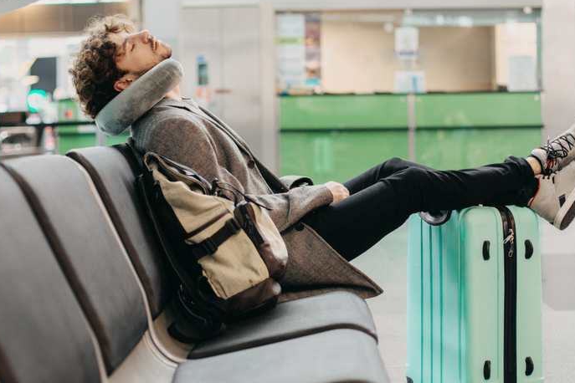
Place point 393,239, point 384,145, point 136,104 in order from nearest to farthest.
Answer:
point 136,104 < point 393,239 < point 384,145

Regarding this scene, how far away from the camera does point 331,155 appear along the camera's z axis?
25.0 ft

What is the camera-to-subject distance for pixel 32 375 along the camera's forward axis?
31.9 inches

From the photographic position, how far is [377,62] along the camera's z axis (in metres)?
7.82

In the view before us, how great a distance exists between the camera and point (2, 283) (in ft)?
2.66

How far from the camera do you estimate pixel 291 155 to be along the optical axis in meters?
7.66

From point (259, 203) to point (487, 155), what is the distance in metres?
6.38

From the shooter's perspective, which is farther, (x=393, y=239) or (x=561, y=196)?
(x=393, y=239)

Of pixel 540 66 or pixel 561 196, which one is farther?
pixel 540 66

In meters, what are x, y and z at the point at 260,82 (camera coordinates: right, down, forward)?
(-0.34, -1.40, 7.67)

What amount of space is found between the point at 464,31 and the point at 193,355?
7093 mm

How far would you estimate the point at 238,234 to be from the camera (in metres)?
1.60

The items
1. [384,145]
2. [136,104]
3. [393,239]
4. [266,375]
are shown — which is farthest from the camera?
[384,145]

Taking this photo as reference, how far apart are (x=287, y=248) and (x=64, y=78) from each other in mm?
9831

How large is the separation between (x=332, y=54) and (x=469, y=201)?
6.17m

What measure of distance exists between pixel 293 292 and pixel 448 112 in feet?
20.0

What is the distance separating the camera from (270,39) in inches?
300

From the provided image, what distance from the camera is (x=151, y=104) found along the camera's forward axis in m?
2.05

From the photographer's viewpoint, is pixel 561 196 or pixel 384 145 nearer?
pixel 561 196

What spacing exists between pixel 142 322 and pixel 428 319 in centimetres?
108

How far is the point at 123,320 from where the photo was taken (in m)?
1.21

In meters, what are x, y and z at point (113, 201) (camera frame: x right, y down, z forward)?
(-0.41, 0.02, 1.43)

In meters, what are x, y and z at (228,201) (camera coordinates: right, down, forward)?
(-0.16, 0.03, 1.63)
